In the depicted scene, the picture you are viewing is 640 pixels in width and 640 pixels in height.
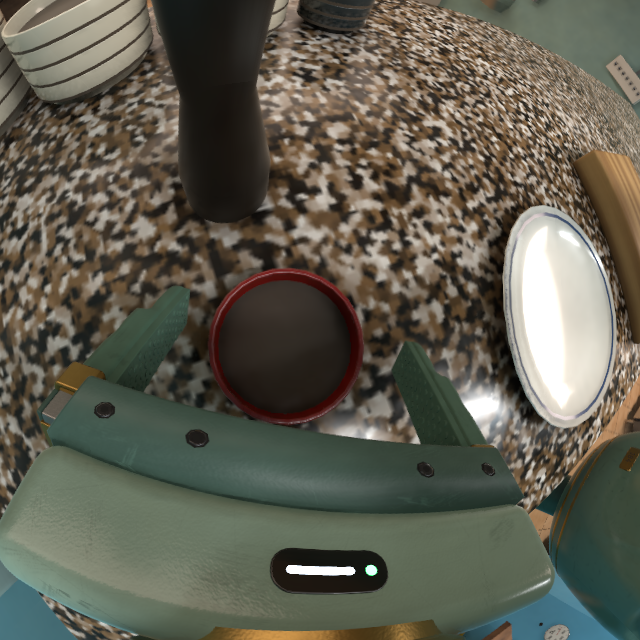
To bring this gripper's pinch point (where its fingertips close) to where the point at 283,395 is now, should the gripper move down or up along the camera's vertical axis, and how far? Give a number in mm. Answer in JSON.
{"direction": "down", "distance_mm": 36}

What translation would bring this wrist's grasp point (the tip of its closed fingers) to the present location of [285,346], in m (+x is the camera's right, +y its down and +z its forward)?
(-0.008, 0.009, 0.019)

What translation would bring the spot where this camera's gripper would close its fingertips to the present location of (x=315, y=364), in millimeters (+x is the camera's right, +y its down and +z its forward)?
(9, 19, 22)

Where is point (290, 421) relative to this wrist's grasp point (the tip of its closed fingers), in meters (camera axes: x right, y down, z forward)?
(-0.004, 0.047, 0.002)

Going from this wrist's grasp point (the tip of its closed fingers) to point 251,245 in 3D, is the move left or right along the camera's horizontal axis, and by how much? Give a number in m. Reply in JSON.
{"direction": "left", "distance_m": 0.032}

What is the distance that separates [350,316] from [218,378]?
0.079 m

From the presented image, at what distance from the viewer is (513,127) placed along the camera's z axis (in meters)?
0.272

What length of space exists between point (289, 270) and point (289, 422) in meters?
0.081

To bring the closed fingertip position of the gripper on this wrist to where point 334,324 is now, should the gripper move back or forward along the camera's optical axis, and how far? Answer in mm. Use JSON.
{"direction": "forward", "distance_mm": 27}

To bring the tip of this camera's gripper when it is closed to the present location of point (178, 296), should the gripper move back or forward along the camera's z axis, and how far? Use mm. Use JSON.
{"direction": "back", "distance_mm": 24}

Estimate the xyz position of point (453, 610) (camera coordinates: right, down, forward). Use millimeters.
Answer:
(22, 48, 32)

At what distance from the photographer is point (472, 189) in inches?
9.28

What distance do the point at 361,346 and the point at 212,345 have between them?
80 millimetres

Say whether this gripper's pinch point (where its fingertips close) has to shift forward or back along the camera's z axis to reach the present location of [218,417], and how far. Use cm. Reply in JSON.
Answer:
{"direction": "back", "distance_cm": 9.2}

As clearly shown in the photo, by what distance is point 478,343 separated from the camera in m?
0.215

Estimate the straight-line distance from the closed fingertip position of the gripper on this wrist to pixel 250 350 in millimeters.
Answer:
33

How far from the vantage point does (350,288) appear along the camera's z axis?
198mm

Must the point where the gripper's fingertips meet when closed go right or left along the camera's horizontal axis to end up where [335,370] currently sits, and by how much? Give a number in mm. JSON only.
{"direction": "right", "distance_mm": 20}

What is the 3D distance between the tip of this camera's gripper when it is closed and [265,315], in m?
0.029

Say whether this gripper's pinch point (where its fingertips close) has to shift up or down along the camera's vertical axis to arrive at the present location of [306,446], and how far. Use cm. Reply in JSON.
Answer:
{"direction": "down", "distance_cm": 2.0}
